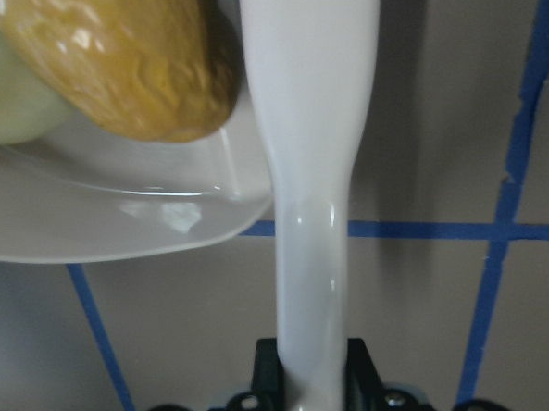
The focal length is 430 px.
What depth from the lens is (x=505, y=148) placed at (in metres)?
0.19

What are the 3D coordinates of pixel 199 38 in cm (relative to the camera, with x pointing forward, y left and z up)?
(14.7, 2.6, 5.7)

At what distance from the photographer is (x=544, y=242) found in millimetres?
210

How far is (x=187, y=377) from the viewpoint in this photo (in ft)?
0.99

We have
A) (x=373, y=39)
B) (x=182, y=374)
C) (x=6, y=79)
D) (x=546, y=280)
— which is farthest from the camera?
(x=182, y=374)

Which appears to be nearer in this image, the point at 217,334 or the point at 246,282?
the point at 246,282

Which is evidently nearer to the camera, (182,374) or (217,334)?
(217,334)

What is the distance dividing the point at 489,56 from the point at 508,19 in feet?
0.05

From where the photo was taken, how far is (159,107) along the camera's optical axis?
14.8 cm

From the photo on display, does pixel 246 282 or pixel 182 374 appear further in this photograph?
pixel 182 374

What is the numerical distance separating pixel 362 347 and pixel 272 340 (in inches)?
1.26

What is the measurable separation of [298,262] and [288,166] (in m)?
0.03

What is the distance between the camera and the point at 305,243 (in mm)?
135

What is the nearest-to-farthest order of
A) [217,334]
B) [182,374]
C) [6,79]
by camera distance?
[6,79], [217,334], [182,374]

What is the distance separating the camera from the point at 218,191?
0.706 feet

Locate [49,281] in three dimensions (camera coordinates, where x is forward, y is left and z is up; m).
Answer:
(0.274, 0.143, -0.049)

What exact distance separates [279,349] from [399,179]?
0.340 ft

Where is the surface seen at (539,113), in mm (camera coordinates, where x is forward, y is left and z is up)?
(180, -113, 39)

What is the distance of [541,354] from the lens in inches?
9.69

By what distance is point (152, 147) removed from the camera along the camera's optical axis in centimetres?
20.9

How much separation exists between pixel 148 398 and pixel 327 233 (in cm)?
25.7

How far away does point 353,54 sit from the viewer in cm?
12.3

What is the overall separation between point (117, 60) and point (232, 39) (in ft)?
0.18
